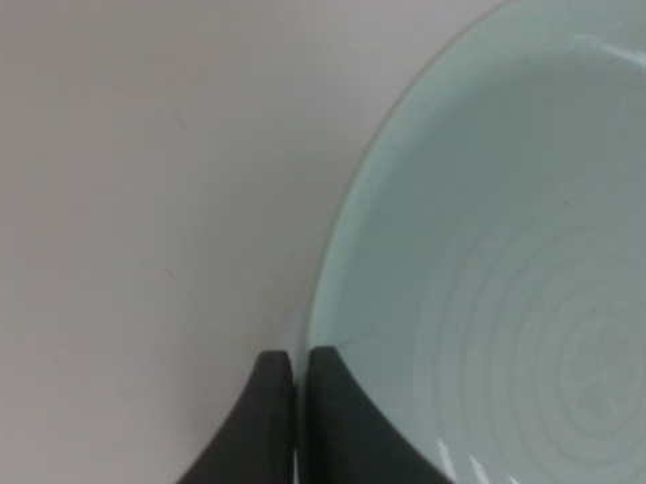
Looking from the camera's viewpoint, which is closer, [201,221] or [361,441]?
[361,441]

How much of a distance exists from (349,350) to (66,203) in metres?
0.16

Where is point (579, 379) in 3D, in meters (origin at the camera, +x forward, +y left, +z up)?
(0.151, -0.061, -0.033)

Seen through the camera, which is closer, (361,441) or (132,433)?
(361,441)

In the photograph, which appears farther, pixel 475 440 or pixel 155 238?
pixel 155 238

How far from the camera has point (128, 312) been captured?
24.2 cm

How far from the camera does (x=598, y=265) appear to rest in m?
0.15

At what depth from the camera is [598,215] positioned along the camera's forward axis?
0.15m

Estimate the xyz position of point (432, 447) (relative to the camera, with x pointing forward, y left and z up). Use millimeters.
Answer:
(139, -24, -46)

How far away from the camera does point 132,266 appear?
0.25 metres

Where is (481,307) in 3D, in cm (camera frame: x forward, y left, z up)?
(14.2, -3.6, -1.5)

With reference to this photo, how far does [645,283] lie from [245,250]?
0.15m

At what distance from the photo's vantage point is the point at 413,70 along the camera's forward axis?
0.31 meters

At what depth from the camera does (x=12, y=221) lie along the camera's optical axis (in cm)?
23.6

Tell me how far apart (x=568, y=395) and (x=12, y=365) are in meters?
0.19

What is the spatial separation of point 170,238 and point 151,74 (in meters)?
0.07

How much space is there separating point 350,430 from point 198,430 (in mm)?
172

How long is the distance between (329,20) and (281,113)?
0.06 meters

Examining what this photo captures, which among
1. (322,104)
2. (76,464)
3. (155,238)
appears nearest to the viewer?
(76,464)

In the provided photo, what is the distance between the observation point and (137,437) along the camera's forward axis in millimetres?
234

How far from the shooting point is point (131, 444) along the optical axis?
0.765 ft

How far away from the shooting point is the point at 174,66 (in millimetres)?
271

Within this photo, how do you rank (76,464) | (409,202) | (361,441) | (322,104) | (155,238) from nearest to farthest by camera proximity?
(361,441) < (409,202) < (76,464) < (155,238) < (322,104)

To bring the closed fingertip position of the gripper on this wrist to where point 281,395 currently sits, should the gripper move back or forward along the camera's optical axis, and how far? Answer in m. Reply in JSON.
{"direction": "back", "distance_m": 0.024}

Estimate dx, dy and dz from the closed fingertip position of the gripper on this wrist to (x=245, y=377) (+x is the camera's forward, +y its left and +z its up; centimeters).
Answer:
(13.3, 2.8, -2.5)

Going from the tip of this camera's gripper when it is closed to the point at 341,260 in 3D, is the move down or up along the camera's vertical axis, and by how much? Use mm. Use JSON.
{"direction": "up", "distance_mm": 27}

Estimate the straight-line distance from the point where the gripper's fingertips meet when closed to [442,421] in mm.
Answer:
38
